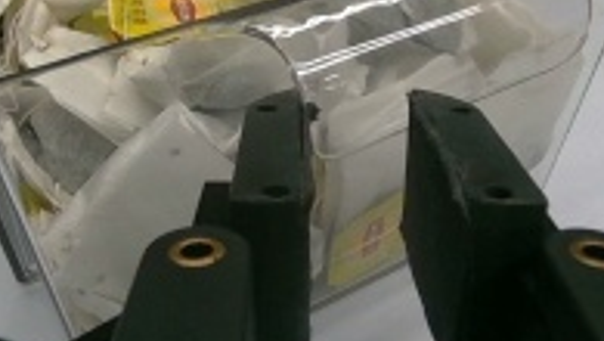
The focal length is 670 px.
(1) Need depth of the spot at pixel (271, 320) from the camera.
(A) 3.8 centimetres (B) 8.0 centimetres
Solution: B
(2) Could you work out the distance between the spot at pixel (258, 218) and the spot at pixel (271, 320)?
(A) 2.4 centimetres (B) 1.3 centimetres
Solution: B
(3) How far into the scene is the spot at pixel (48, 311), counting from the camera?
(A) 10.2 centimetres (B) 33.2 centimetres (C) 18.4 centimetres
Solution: C
